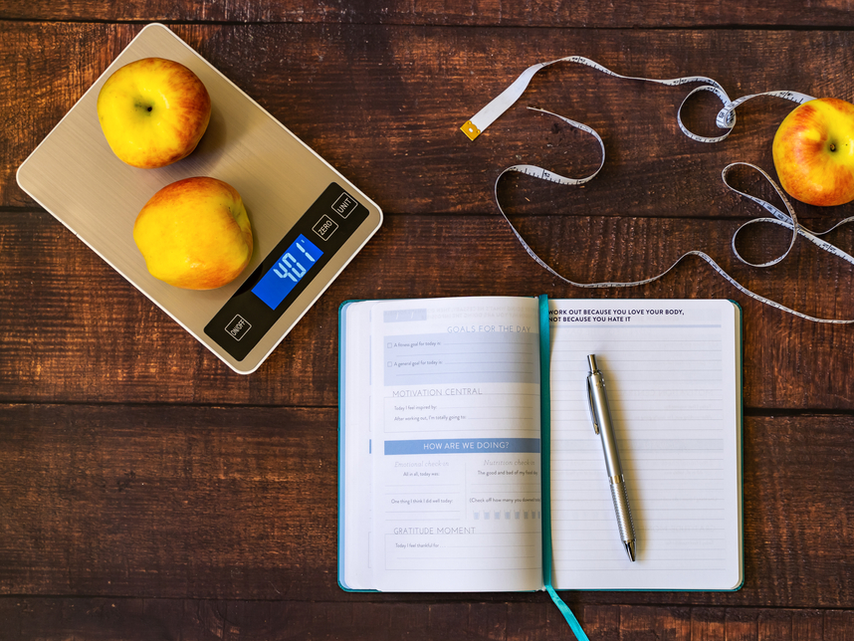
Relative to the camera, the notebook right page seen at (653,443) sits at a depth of 57.3 centimetres.
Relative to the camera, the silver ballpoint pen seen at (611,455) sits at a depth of 56.2 centimetres.
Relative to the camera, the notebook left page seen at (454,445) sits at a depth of 56.2 centimetres.
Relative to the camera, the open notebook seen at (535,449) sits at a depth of 56.7 centimetres.
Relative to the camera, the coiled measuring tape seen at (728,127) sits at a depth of 59.1 centimetres.
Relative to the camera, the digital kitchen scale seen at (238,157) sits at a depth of 57.9 centimetres.
